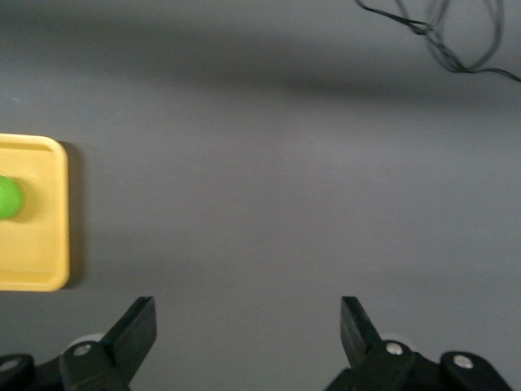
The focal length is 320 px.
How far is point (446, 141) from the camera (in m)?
0.59
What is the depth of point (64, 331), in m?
0.58
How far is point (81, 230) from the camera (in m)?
0.56
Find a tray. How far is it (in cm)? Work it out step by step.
Position in the image: (35, 235)
Endpoints: (34, 136), (34, 290)
Apparent size = 290 − 136 = 154 px
Actual size ≈ 26.1 cm
Distance from the camera = focal length × actual size / apparent size = 320 × 26.1 / 154 = 54.2 cm
